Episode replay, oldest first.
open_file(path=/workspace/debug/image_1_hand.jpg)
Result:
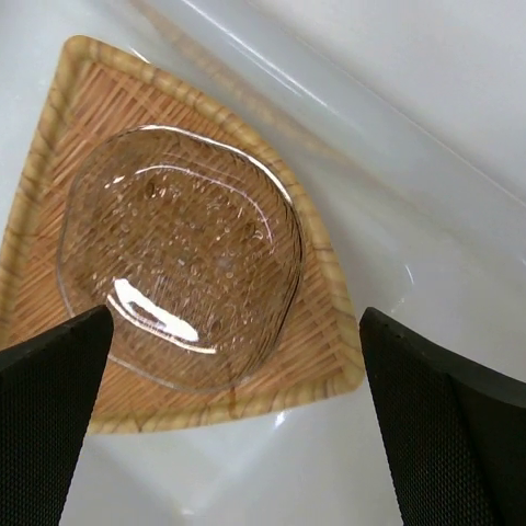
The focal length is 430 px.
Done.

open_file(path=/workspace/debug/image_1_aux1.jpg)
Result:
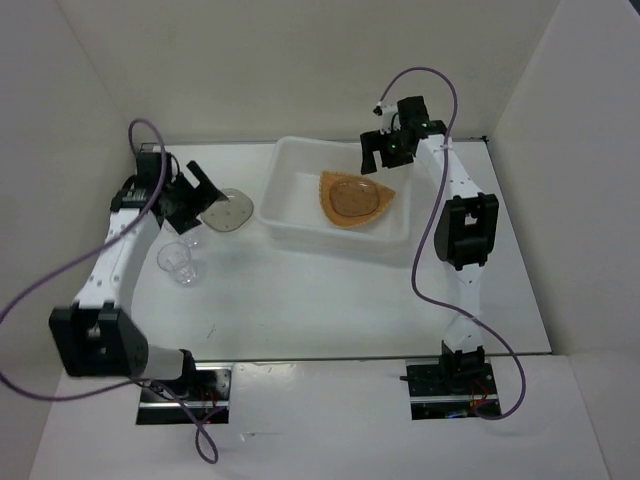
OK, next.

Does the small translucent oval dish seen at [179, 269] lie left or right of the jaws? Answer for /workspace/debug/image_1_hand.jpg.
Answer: left
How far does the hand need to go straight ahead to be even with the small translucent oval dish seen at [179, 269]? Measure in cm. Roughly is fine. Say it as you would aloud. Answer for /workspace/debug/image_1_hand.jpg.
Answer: eight centimetres
